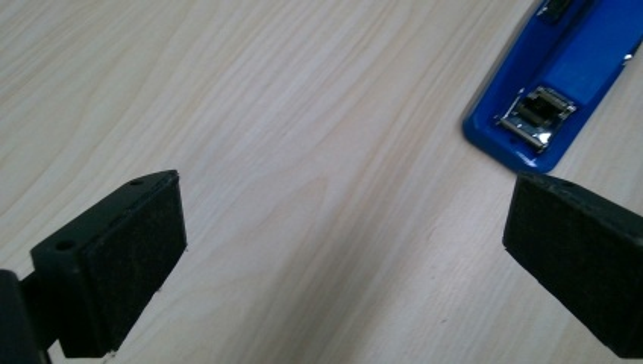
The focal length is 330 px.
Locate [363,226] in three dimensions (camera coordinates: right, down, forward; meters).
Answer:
(0.020, 0.022, 0.162)

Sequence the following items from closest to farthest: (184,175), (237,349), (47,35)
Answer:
(237,349) → (184,175) → (47,35)

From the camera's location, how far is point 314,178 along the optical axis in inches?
6.63

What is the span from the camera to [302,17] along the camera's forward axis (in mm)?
197

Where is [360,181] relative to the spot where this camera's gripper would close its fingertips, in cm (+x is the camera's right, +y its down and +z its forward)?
(1.0, -0.3, 5.7)

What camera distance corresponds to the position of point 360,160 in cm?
17.2

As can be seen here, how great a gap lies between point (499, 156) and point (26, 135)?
0.247 meters

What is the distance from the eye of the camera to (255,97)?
18.1 cm

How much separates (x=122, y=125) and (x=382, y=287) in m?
0.158

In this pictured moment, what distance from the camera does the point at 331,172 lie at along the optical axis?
16.9 centimetres

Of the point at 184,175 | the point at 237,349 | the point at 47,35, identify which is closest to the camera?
the point at 237,349

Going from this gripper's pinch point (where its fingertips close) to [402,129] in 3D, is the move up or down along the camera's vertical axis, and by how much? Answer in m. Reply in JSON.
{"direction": "up", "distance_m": 0.030}

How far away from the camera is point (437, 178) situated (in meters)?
0.170

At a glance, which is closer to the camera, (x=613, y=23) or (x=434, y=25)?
(x=613, y=23)

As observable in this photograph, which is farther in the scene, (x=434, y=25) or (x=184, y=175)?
(x=434, y=25)

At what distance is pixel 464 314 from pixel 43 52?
0.866 feet

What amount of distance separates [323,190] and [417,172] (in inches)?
1.95

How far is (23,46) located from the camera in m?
0.186

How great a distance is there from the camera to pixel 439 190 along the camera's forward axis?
16.8cm

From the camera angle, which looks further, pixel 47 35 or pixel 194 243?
pixel 47 35

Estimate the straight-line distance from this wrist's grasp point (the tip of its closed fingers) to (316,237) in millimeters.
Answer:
56

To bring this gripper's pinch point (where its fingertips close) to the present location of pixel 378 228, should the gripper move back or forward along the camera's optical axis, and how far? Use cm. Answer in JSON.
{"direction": "forward", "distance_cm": 5.0}

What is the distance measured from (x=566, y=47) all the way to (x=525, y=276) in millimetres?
108

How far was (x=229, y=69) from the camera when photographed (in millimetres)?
186

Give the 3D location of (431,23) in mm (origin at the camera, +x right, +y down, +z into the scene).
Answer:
(66, -96, 198)

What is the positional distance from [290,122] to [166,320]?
11.3 centimetres

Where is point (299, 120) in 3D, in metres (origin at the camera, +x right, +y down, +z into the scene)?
(-0.012, -0.033, 0.177)
